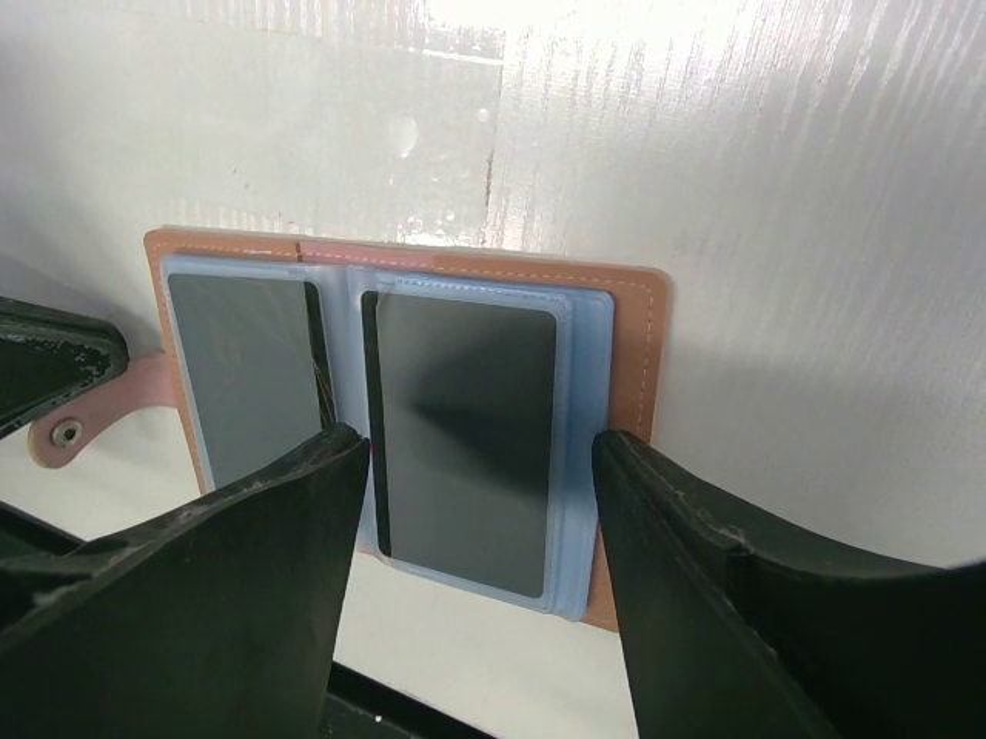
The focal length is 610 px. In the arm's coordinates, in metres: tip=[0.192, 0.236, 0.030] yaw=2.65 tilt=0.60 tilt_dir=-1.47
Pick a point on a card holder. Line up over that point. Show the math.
Card holder: at (473, 381)
Where the gripper would land: (498, 417)
Offset right in the picture: about -0.007 m
Offset up in the picture: about 0.010 m
Picture right, in the arm's axes = (cos(yaw), sin(yaw)) = (cos(2.65), sin(2.65)) = (-0.882, 0.472)
Picture up, in the arm's axes = (-sin(yaw), cos(yaw)) = (-0.472, -0.882)
Move = offset right * picture right + offset up * picture up = -0.007 * (-0.882, 0.472) + 0.010 * (-0.472, -0.882) = (0.001, -0.012) m
New position = tip + move = (0.192, 0.236) + (0.001, -0.012) = (0.193, 0.224) m
Distance to move = sqrt(0.001^2 + (-0.012)^2) = 0.012 m
Already lined up (within 0.02 m)? 0.012 < 0.02, so yes
